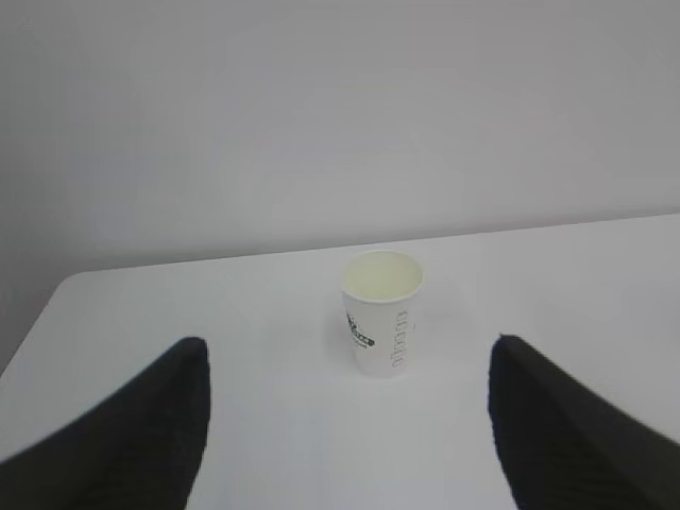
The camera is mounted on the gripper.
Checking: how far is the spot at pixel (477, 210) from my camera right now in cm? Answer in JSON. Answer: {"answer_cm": 77.8}
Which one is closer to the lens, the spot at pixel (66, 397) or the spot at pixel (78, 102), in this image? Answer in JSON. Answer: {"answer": "spot at pixel (66, 397)"}
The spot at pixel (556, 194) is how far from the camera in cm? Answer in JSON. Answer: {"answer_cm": 77.0}
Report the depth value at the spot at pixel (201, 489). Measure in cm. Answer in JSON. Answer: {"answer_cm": 45.3}
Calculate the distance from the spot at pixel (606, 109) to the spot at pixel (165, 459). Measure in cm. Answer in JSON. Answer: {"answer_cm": 74.2}
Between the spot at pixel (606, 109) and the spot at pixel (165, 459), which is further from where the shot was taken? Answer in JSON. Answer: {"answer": "spot at pixel (606, 109)"}
